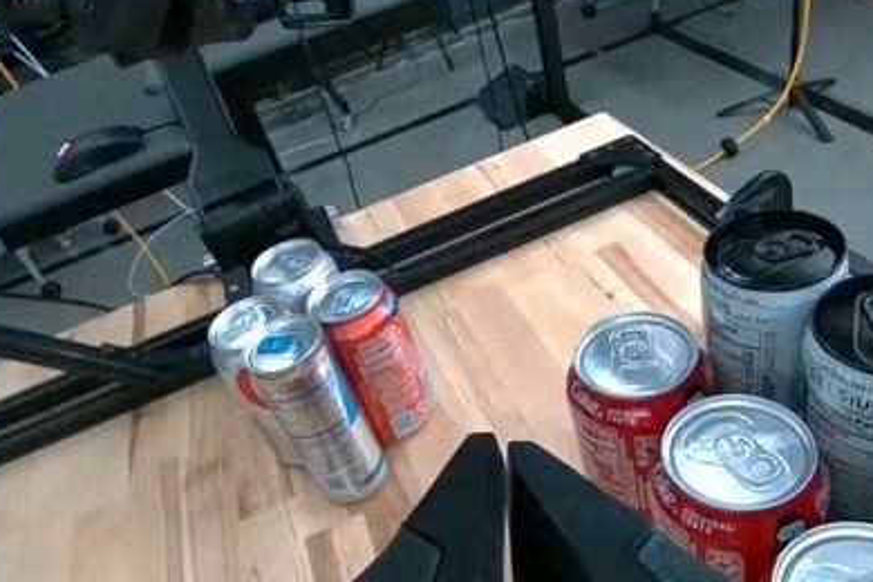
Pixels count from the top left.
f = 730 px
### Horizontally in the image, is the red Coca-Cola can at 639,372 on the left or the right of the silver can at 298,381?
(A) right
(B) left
(A) right

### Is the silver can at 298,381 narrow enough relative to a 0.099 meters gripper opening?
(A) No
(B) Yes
(B) Yes

